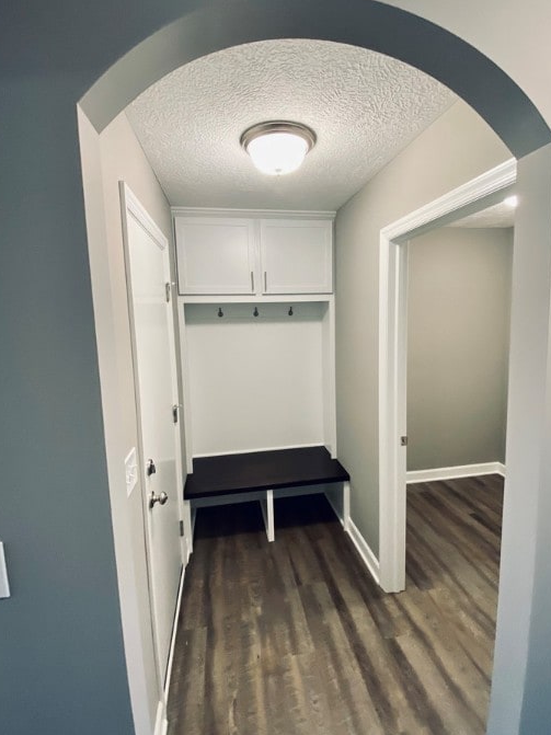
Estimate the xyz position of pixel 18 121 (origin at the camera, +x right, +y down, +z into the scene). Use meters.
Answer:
(-0.47, -0.45, 0.57)

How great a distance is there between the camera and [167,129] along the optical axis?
124cm

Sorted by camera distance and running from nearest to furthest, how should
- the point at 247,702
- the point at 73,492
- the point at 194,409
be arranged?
the point at 73,492 → the point at 247,702 → the point at 194,409

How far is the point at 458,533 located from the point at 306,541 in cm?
114

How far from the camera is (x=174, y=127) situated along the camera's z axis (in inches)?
48.5

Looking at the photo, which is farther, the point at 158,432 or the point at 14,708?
the point at 158,432

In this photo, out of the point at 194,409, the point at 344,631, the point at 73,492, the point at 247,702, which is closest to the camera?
the point at 73,492

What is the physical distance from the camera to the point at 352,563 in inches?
85.6

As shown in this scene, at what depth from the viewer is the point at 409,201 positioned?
1.45 meters

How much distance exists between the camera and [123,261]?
3.51ft

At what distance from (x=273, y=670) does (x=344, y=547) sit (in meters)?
0.94

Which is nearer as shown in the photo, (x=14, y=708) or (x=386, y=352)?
(x=14, y=708)

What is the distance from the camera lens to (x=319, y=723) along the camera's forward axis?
1.34 m

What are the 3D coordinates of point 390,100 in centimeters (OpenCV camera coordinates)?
(42, -96, 108)

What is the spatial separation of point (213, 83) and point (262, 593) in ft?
8.05

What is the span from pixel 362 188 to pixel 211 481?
2.24 metres

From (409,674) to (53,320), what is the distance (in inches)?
78.5

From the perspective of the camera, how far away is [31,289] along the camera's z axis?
62 centimetres

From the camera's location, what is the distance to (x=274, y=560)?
223 cm

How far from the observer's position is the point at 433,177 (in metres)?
1.28

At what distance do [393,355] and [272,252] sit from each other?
1.20 metres

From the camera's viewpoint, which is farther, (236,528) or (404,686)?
(236,528)

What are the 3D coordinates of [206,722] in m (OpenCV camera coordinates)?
(-0.27, 1.41, 1.37)
